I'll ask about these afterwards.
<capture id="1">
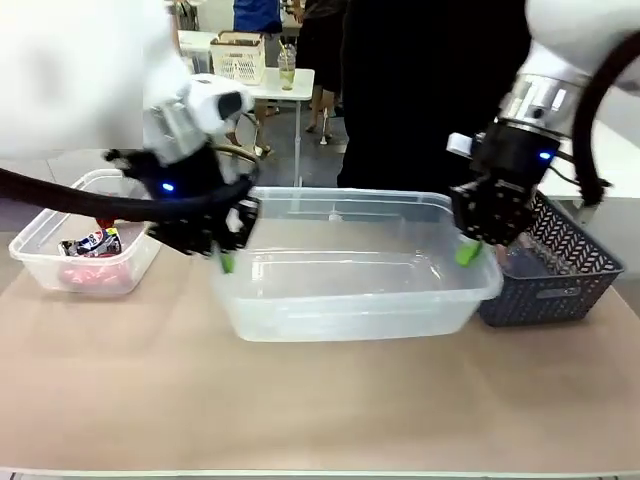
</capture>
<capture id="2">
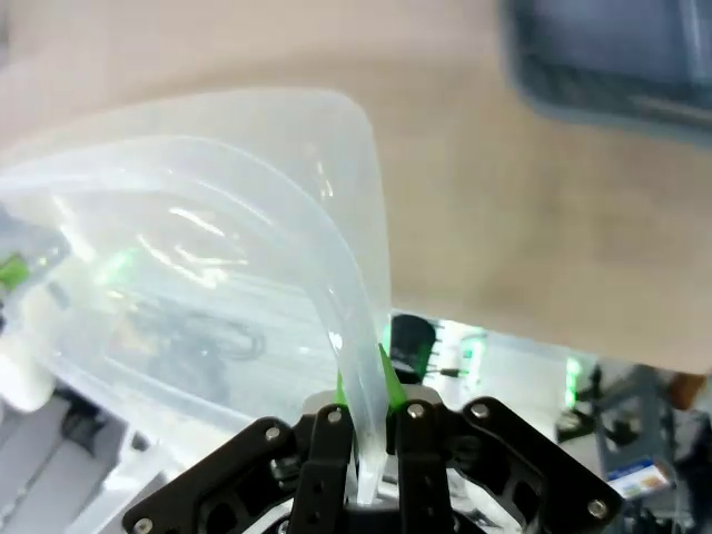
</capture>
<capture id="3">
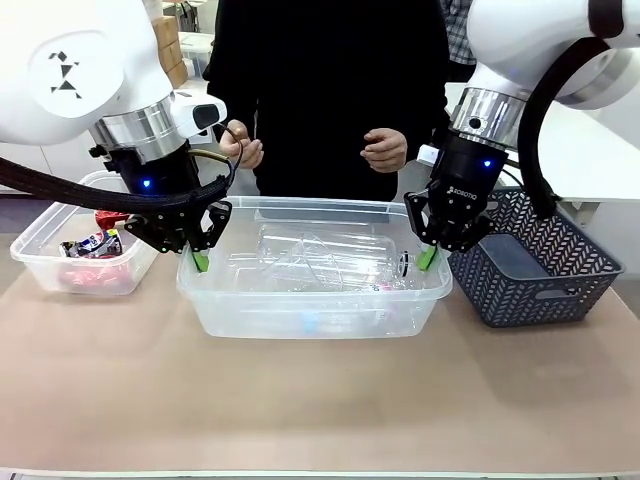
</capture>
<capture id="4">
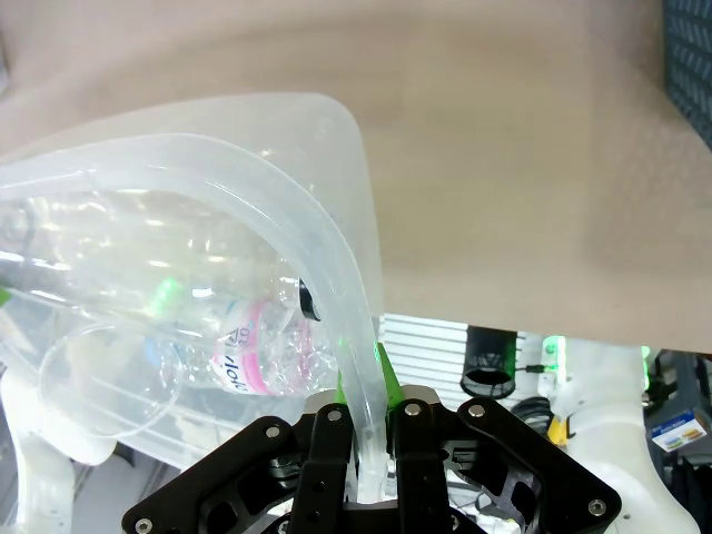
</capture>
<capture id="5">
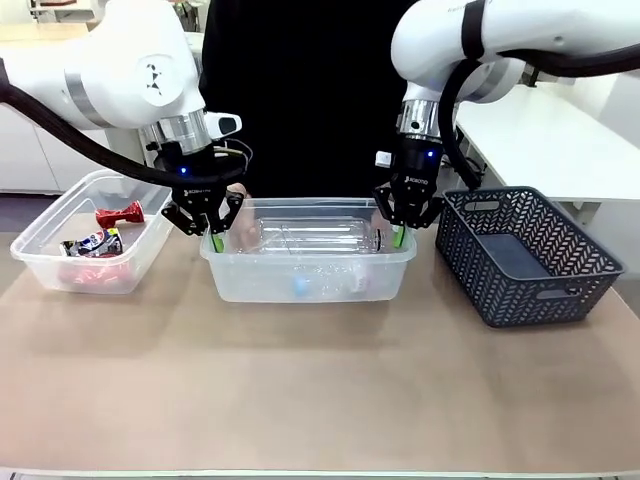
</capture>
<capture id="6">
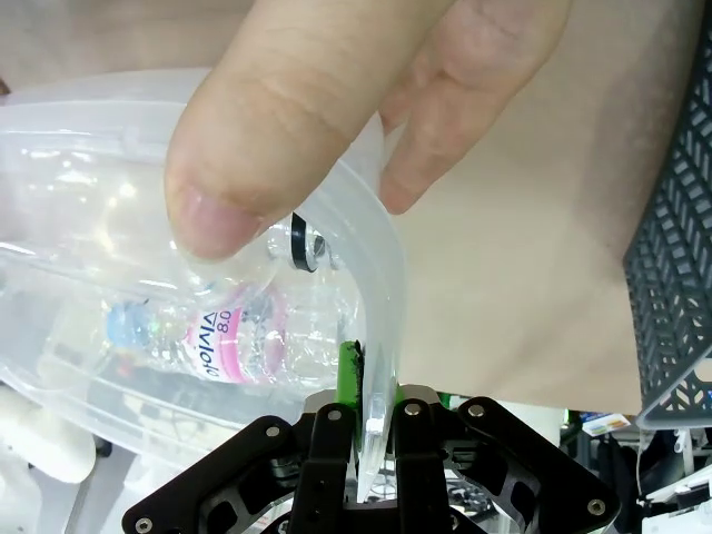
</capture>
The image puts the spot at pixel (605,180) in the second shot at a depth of 0.267 meters.
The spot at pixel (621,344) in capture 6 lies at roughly 0.336 meters from the camera.
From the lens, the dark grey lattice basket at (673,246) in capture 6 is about 0.185 meters away.
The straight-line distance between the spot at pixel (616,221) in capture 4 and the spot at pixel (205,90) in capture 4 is 0.353 meters.
